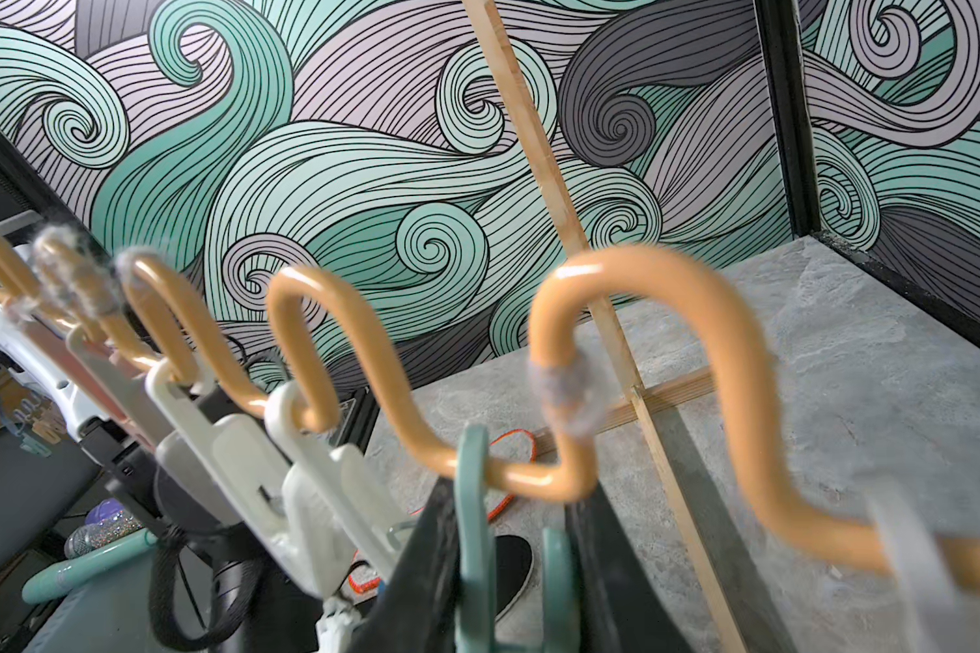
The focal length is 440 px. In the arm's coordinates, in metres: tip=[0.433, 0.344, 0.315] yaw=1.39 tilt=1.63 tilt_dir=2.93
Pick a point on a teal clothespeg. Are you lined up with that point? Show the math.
Teal clothespeg: pixel (475, 610)
Spot straight below the gripper: (512, 518)
Offset right in the picture: about 0.001 m
Offset up in the picture: about -0.026 m
Picture right, in the arm's axes = (cos(yaw), sin(yaw)) = (cos(1.39), sin(1.39)) = (0.180, 0.984)
Picture up, in the arm's axes = (-sin(yaw), cos(yaw)) = (-0.984, 0.180)
Move = offset right * picture right + offset up * picture up = 0.001 * (0.180, 0.984) + (-0.026) * (-0.984, 0.180) = (0.026, -0.004) m
Target = tip + move = (0.433, 0.344) + (0.026, -0.004) = (0.459, 0.340) m
Distance to move = sqrt(0.026^2 + (-0.004)^2) = 0.026 m
Lined up (within 0.02 m)? 0.026 >= 0.02, so no
